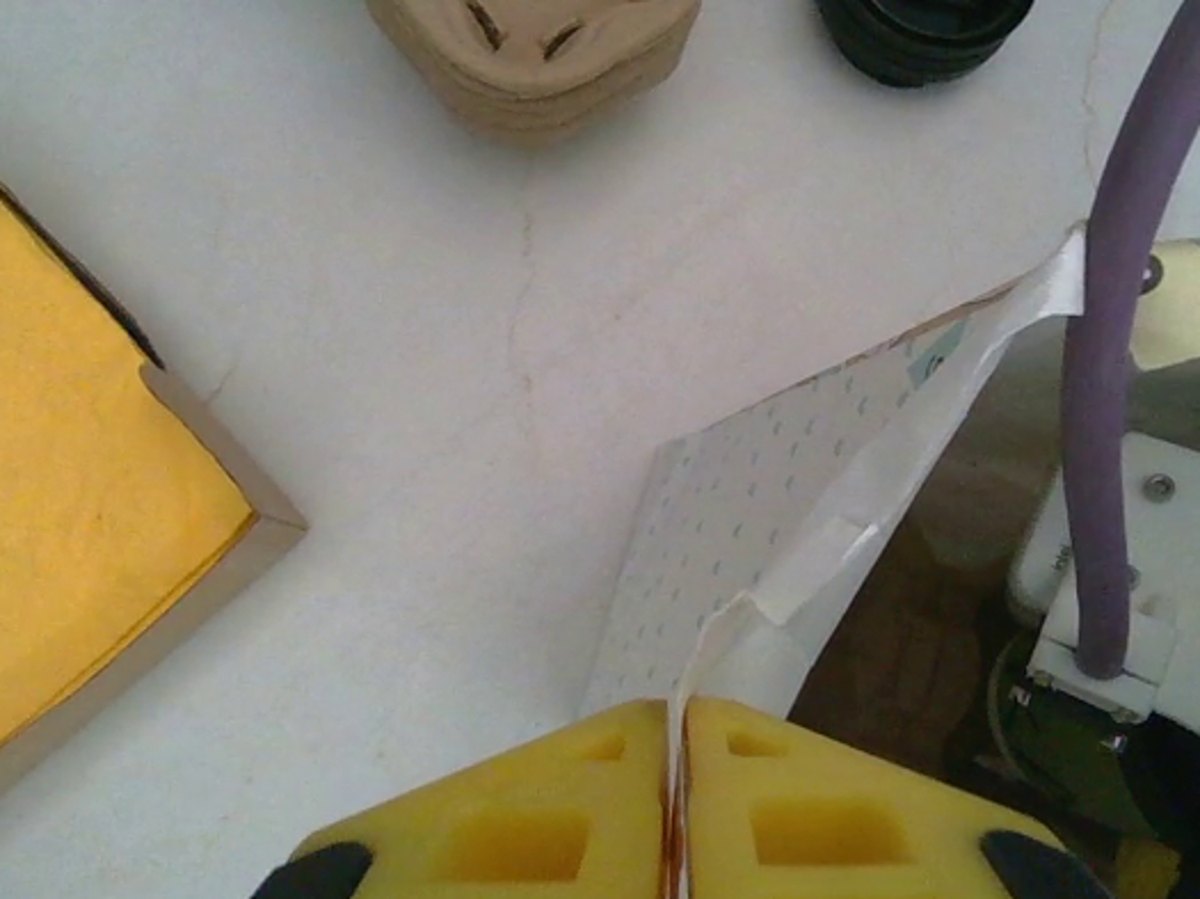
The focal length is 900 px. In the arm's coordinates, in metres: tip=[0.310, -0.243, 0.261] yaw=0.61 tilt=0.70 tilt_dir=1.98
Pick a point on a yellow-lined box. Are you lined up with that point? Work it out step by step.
Yellow-lined box: pixel (42, 527)
Where the gripper would land if lowered straight down: (565, 658)
Offset right in the picture ≈ -0.171 m
Offset up in the picture ≈ 0.044 m
Picture right, in the arm's axes = (cos(yaw), sin(yaw)) = (cos(0.61), sin(0.61)) = (0.820, 0.573)
Picture up, in the arm's axes = (-sin(yaw), cos(yaw)) = (-0.573, 0.820)
Move = offset right × picture right + offset up × picture up = -0.171 × (0.820, 0.573) + 0.044 × (-0.573, 0.820) = (-0.165, -0.062) m
New position = tip + move = (0.310, -0.243) + (-0.165, -0.062) = (0.145, -0.305) m
Length of the move = √((-0.165)² + (-0.062)²) = 0.176 m
Lined up (within 0.02 m)? 0.176 ≥ 0.02, so no
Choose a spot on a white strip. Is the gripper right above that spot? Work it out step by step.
White strip: pixel (808, 561)
Where the gripper would land if lowered straight down: (565, 658)
Offset right in the picture ≈ 0.017 m
Offset up in the picture ≈ 0.019 m
Picture right, in the arm's axes = (cos(yaw), sin(yaw)) = (cos(0.61), sin(0.61)) = (0.820, 0.573)
Picture up, in the arm's axes = (-sin(yaw), cos(yaw)) = (-0.573, 0.820)
Move = offset right × picture right + offset up × picture up = 0.017 × (0.820, 0.573) + 0.019 × (-0.573, 0.820) = (0.003, 0.025) m
New position = tip + move = (0.310, -0.243) + (0.003, 0.025) = (0.313, -0.218) m
Length of the move = √(0.003² + 0.025²) = 0.025 m
Lined up (within 0.02 m)? 0.025 ≥ 0.02, so no
